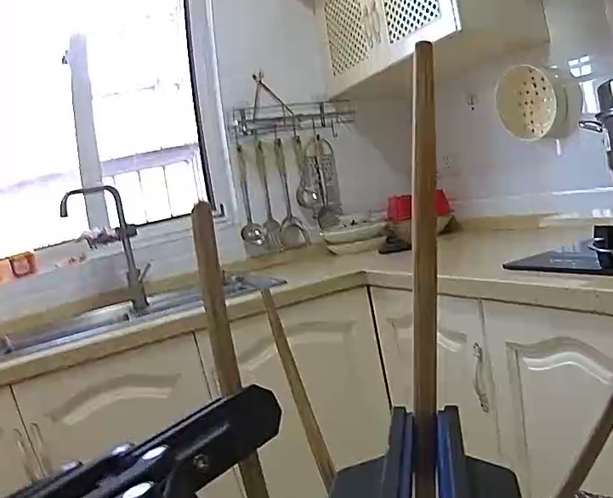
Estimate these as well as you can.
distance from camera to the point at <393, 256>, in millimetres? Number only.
1362

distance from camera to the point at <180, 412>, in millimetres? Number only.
1052

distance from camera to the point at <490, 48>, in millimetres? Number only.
1291

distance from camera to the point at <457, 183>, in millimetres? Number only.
1708

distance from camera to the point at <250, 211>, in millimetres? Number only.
1707

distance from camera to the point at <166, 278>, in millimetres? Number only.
1581

